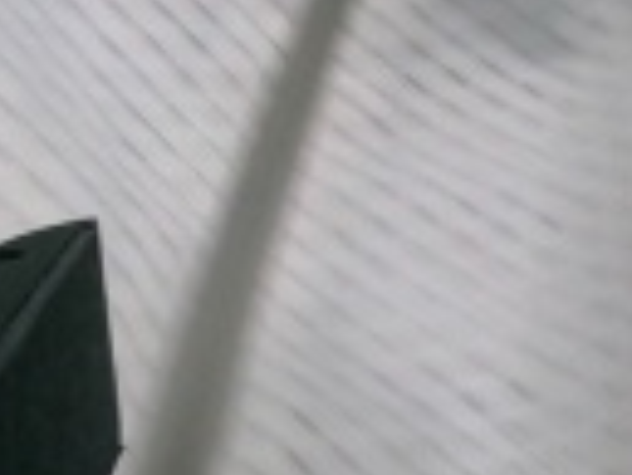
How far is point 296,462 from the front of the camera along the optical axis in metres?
0.152

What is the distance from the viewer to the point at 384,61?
197mm

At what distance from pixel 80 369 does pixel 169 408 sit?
0.180 feet

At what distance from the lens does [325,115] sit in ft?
0.622

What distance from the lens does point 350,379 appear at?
16.1 cm

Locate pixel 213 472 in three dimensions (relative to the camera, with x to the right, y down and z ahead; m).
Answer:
(-0.014, 0.033, 0.149)

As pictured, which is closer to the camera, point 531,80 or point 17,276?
point 17,276

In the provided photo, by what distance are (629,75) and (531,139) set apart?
0.022 metres

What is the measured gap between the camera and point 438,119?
191 millimetres

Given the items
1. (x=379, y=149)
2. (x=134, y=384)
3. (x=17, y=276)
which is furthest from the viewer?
(x=379, y=149)

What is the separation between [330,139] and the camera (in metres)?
0.187

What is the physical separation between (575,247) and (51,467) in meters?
0.110

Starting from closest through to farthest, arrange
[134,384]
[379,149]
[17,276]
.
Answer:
[17,276]
[134,384]
[379,149]

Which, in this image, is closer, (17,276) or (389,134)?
(17,276)

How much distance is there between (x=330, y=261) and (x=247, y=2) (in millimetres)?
59

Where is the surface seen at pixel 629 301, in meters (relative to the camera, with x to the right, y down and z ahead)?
(0.051, 0.011, 0.172)

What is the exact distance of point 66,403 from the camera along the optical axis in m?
0.095

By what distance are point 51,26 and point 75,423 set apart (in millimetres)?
111

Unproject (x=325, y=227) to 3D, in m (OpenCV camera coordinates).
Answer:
(0.002, -0.001, 0.177)

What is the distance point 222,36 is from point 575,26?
65 mm

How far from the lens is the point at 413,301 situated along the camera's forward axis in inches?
6.73

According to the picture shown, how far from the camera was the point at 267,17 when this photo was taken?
0.663 feet
